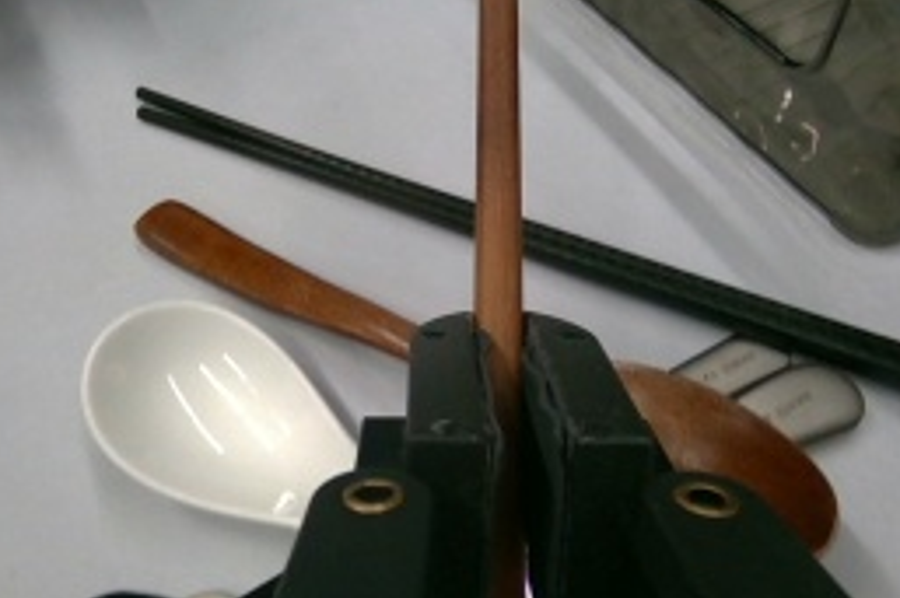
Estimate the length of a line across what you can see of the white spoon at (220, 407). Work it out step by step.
Physical span: about 4.0 cm
Edge pixels: (147, 485), (277, 347)
Apparent span = sqrt((277 - 147)^2 + (485 - 347)^2) = 190 px
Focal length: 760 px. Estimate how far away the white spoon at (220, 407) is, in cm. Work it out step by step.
Depth = focal length * physical span / apparent span = 760 * 4.0 / 190 = 16.0 cm
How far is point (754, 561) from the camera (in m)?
0.060
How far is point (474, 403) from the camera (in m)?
0.078
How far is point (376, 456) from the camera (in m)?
0.086
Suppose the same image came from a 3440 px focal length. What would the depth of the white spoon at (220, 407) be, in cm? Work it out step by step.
Depth = focal length * physical span / apparent span = 3440 * 4.0 / 190 = 72.4 cm
